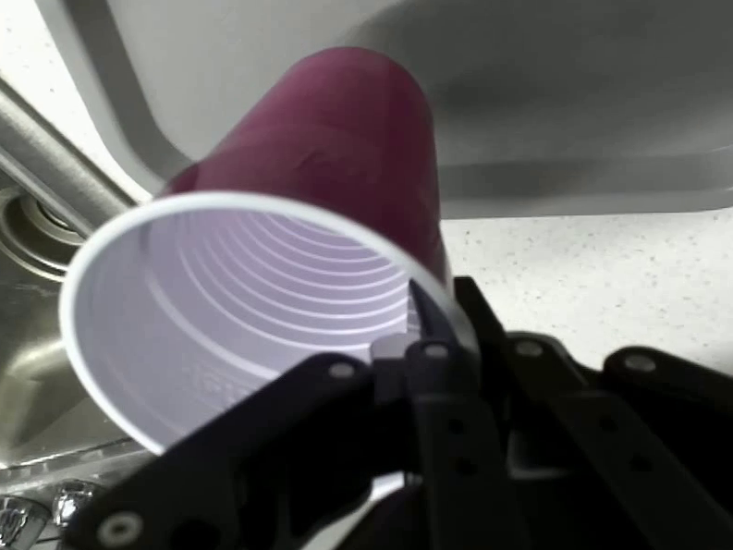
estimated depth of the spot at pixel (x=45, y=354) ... 0.646 meters.
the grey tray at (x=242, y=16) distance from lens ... 0.254 meters.
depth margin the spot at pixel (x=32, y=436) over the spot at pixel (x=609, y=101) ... 0.350 meters.
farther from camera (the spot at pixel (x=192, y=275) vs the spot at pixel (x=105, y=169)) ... The spot at pixel (x=105, y=169).
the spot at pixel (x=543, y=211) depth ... 0.301 meters.
